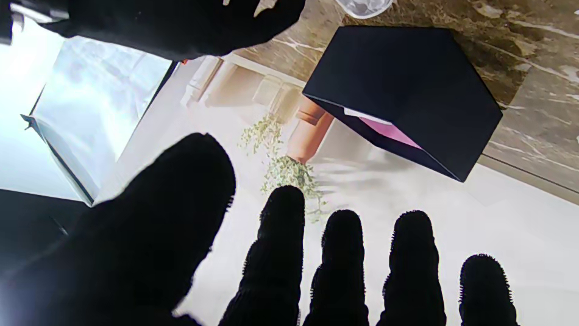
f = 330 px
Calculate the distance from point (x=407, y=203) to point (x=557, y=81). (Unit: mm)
around 398 millimeters
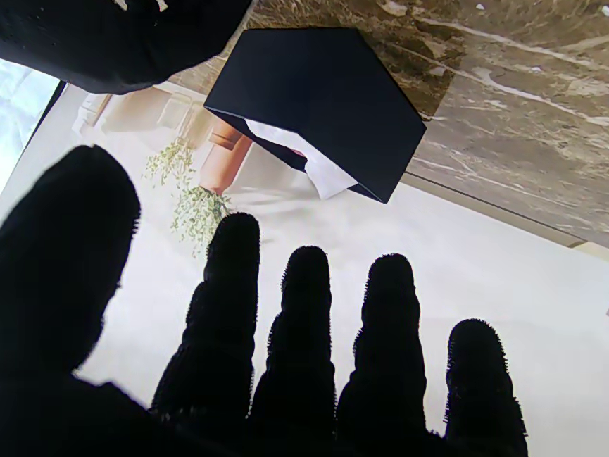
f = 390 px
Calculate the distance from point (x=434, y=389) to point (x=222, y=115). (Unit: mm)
around 447 millimeters
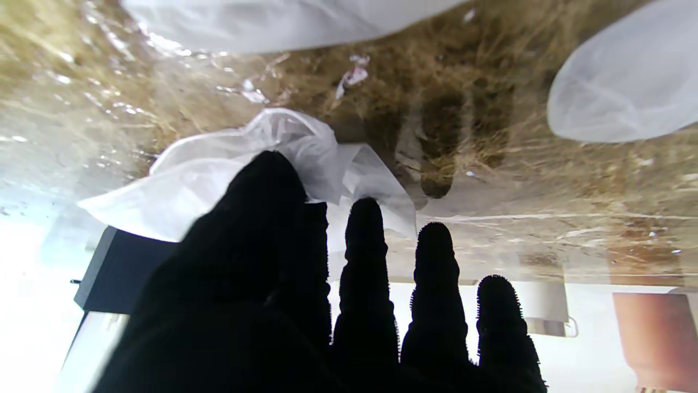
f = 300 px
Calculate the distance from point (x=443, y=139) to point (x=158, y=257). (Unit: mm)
around 239 millimeters
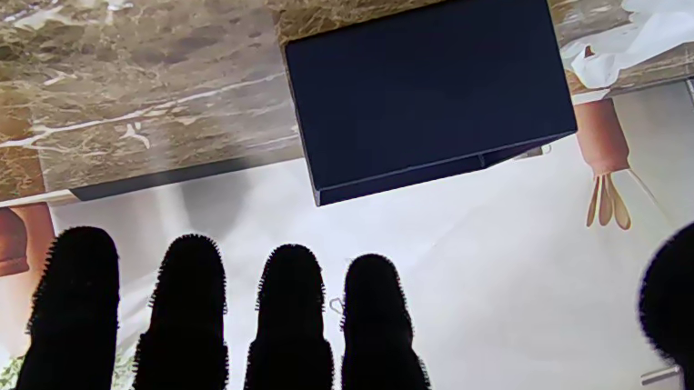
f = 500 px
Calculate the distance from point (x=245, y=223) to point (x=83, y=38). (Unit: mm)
around 393 millimeters
